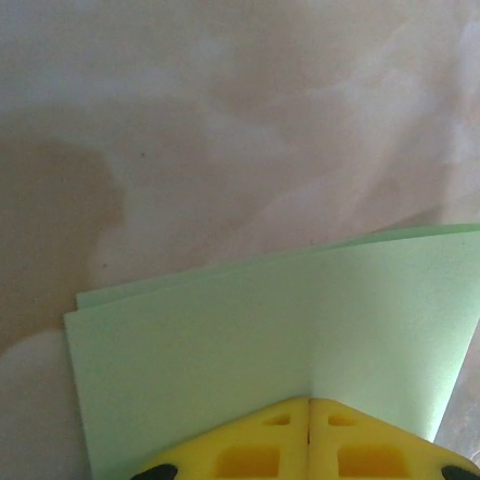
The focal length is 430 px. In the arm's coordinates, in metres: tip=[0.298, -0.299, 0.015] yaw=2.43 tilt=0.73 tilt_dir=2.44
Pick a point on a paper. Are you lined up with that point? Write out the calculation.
Paper: at (363, 323)
Where the gripper would land if it went straight down: (305, 417)
Offset right in the image ≈ 0.014 m
Offset up in the image ≈ 0.020 m
Image right, in the arm's axes = (cos(yaw), sin(yaw)) = (cos(2.43), sin(2.43)) = (-0.757, 0.653)
Image up, in the arm's axes = (-sin(yaw), cos(yaw)) = (-0.653, -0.757)
Move = offset right · image right + offset up · image up = 0.014 · (-0.757, 0.653) + 0.020 · (-0.653, -0.757) = (-0.024, -0.006) m
New position = tip + move = (0.298, -0.299) + (-0.024, -0.006) = (0.274, -0.305) m
Length of the move = √((-0.024)² + (-0.006)²) = 0.025 m
Lined up (within 0.02 m)? 0.025 ≥ 0.02, so no
